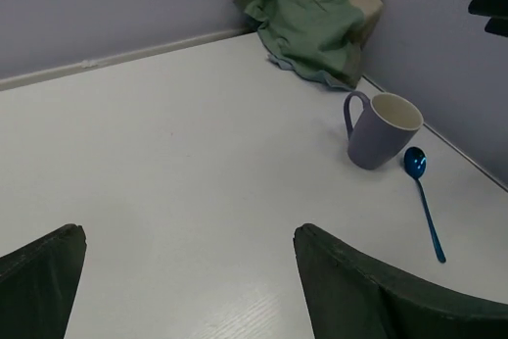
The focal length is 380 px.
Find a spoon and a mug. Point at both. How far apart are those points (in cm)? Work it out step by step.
Spoon: pixel (413, 156), depth: about 63.0 cm
Mug: pixel (390, 128), depth: about 54.9 cm
Offset in the image plane: about 8.5 cm
Depth offset = 63.0 - 54.9 = 8.1 cm
Total distance = sqrt(offset in the image plane^2 + depth offset^2) = sqrt(8.5^2 + 8.1^2) = 11.7 cm
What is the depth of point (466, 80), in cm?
69.8
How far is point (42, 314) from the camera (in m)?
0.11
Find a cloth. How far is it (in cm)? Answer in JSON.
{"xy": [311, 1], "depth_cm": 78.3}
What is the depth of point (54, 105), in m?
0.60
